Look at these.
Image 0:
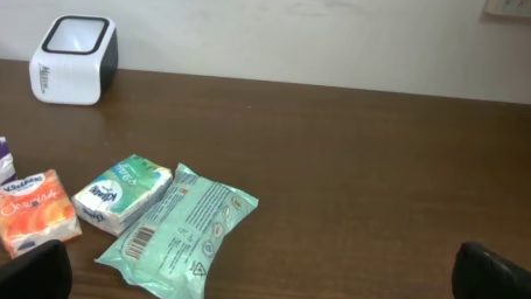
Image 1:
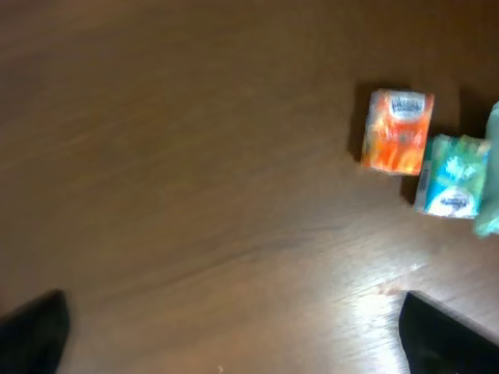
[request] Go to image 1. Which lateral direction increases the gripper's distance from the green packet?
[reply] left
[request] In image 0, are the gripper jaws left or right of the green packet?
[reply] right
